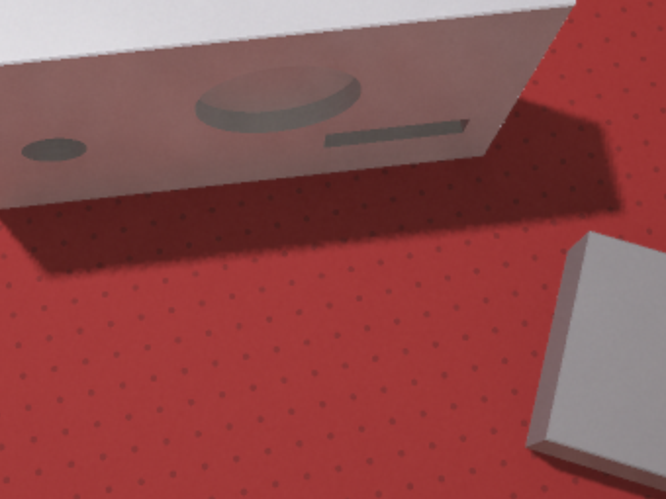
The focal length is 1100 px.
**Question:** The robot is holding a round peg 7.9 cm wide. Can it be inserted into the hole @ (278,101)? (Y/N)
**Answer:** N

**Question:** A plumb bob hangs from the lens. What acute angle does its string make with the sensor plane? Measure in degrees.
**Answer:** 74

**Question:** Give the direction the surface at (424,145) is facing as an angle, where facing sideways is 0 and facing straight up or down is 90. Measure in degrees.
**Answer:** 1

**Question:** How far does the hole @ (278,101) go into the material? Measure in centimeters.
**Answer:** 0.6

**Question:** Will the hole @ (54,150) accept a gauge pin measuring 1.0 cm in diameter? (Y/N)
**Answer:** Y

